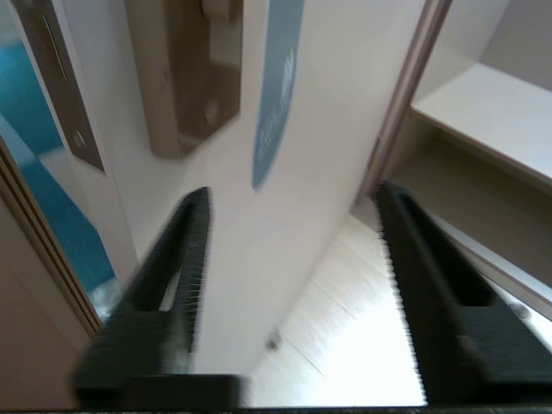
Input: What's the depth of the spot at <301, 42> in this frame? Reply in plain English.
Output: The spot at <301, 42> sits about 41.1 cm away.
Input: What's the depth of the spot at <163, 38> in this frame? Reply in plain English.
Output: The spot at <163, 38> sits about 19.4 cm away.
Input: What's the depth of the spot at <350, 87> in this frame? Reply in plain English.
Output: The spot at <350, 87> sits about 67.1 cm away.
